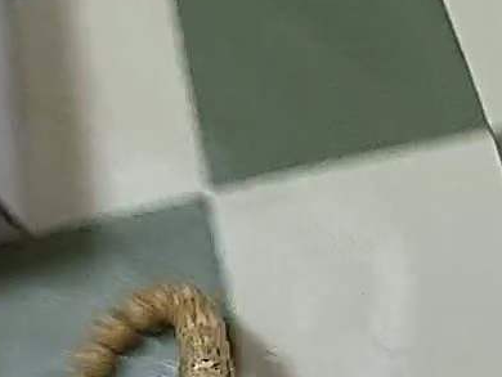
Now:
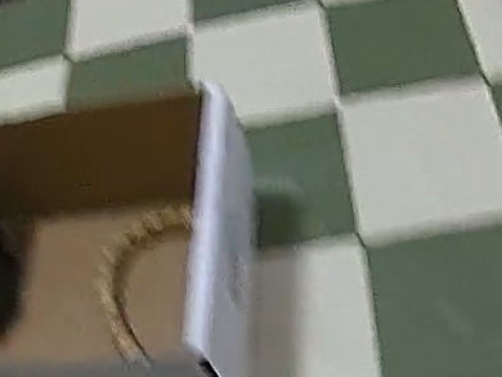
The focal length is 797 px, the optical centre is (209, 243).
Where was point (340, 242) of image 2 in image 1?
out of view
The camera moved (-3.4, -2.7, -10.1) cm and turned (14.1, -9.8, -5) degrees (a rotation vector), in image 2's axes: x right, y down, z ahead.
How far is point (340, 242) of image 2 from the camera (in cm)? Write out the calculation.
Same point in image 1: out of view, so can't triangulate
Estimated depth ≈ 34.5 cm
